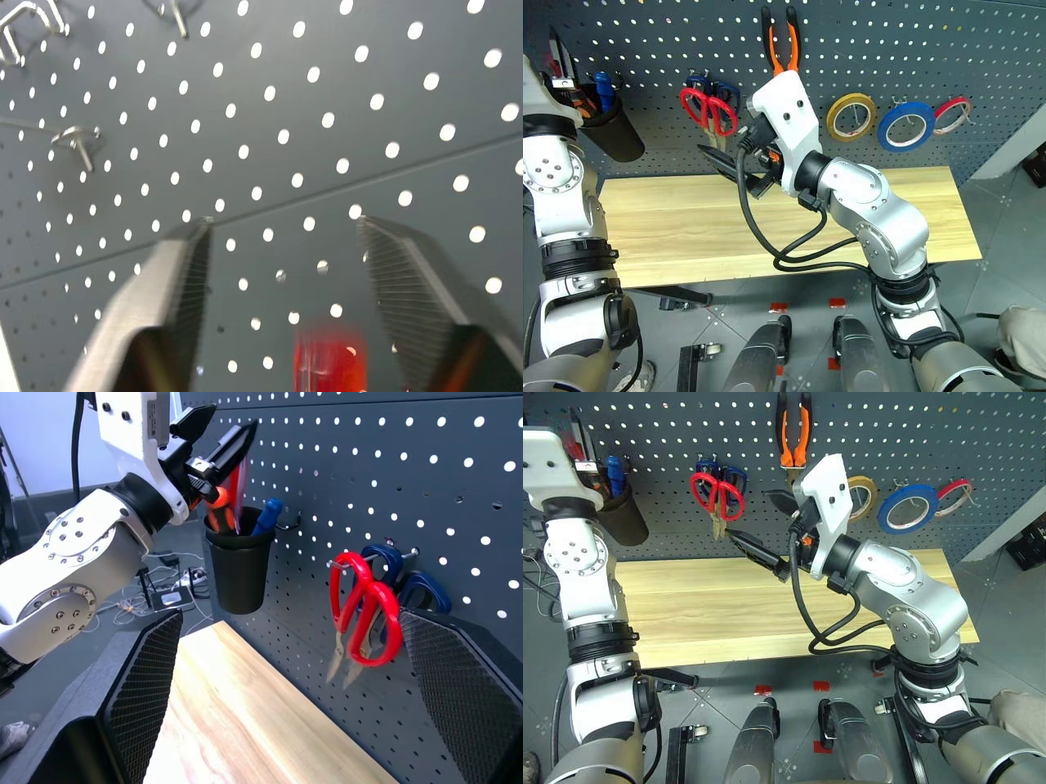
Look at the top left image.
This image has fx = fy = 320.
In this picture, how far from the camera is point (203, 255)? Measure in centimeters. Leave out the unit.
8.3
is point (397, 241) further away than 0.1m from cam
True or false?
false
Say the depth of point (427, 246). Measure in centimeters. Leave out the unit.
7.5
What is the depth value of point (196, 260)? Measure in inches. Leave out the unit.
3.0
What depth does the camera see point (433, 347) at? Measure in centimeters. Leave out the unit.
6.6
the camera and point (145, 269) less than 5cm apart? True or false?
false
